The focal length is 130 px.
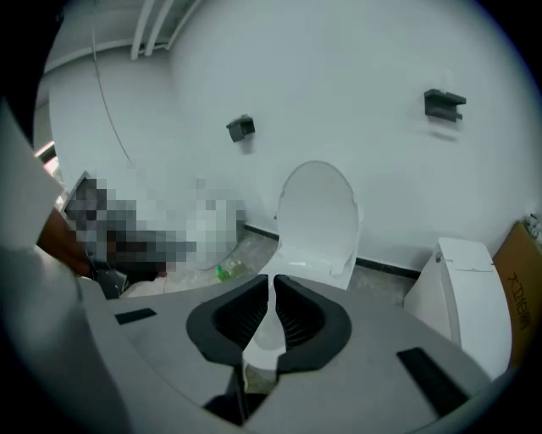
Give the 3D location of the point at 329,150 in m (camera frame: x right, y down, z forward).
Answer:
(0.303, -0.339, 0.617)

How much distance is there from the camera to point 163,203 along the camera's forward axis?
130.3cm

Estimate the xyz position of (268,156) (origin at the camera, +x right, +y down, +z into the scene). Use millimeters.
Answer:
(-25, -397, 847)

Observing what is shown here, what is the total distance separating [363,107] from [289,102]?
385 mm

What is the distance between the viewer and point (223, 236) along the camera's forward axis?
113.5 cm

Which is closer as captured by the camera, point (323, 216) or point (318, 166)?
point (318, 166)

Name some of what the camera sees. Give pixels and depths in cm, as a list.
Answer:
- raised lid (318, 212): 49.2 cm

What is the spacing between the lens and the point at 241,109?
745 millimetres

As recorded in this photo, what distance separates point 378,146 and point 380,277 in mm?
885

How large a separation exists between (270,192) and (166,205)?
53.10 inches

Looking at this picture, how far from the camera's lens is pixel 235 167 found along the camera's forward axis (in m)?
1.098

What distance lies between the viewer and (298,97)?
536mm

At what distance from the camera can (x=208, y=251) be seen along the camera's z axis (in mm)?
1034

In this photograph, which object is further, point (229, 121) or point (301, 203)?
point (229, 121)

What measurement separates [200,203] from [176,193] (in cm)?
58.4

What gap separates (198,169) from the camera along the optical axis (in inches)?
58.76

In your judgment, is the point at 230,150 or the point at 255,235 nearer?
the point at 230,150

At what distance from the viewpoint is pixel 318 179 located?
447mm
